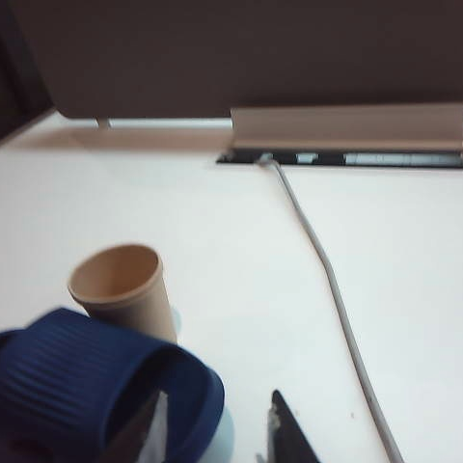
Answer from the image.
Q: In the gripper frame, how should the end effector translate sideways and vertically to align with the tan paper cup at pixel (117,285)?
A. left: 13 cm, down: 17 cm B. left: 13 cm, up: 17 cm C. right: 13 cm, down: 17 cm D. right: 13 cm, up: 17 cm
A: A
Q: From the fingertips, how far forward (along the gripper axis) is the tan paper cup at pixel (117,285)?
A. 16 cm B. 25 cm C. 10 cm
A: B
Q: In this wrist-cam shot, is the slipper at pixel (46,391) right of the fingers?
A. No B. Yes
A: A
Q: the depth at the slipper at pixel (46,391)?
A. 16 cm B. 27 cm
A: B
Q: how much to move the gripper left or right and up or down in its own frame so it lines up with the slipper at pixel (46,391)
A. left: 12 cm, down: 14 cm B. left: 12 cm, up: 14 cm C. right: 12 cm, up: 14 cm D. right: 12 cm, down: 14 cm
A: A
